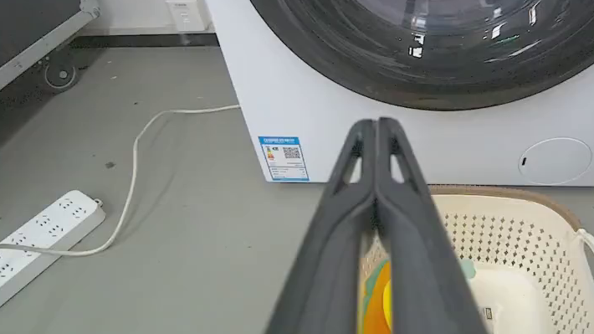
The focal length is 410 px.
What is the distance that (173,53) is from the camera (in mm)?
1306

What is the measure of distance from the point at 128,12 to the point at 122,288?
87.9 centimetres

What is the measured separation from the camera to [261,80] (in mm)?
616

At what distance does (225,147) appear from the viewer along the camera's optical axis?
0.939 metres

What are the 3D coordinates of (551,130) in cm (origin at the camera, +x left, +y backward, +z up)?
(-37.9, -55.3, 5.0)

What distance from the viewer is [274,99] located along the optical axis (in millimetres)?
635

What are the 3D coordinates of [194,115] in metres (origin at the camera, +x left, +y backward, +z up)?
(0.244, -1.047, 0.128)

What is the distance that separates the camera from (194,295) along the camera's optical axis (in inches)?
27.68

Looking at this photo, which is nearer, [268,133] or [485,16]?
[485,16]

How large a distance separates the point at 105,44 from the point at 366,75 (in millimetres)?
1153

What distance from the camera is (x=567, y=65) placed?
0.423 metres

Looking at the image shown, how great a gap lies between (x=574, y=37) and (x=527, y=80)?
75 mm

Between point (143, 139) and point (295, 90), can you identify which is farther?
point (143, 139)

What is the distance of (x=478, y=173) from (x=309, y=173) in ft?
0.958

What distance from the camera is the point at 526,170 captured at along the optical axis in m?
0.627

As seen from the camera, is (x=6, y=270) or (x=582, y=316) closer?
(x=582, y=316)

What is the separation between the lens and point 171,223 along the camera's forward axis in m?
0.817

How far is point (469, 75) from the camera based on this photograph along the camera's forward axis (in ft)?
1.538

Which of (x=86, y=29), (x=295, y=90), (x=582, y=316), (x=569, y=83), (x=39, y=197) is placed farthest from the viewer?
(x=86, y=29)

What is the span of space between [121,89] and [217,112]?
0.334 metres

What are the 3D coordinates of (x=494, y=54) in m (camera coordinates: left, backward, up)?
(-0.233, -0.446, 0.133)

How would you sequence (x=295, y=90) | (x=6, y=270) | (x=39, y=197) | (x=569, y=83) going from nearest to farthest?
(x=569, y=83) < (x=295, y=90) < (x=6, y=270) < (x=39, y=197)

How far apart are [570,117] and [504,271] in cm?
25.0
